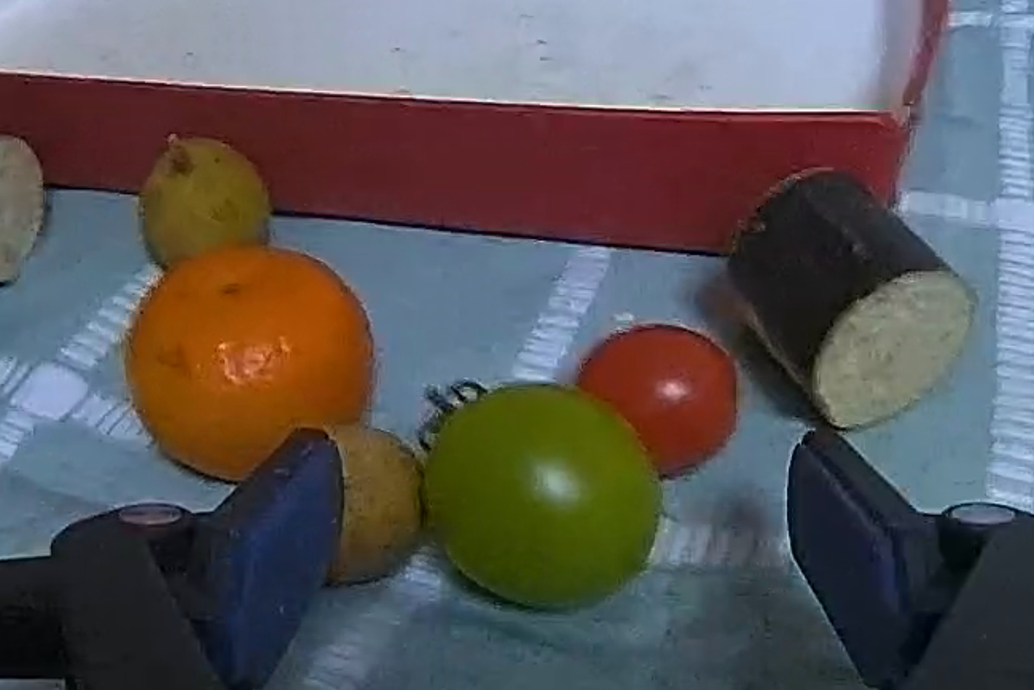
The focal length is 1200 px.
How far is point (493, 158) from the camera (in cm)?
24.2
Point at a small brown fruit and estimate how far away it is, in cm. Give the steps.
Pixel: (379, 472)
Endpoints: (376, 429), (376, 579)
Span in pixels = 579 - 429 = 150 px
Physical span ≈ 2.3 cm
Distance from the camera = focal length · physical span / span in pixels = 1200 · 2.3 / 150 = 18.4 cm
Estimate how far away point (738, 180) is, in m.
0.23
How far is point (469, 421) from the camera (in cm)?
16.7
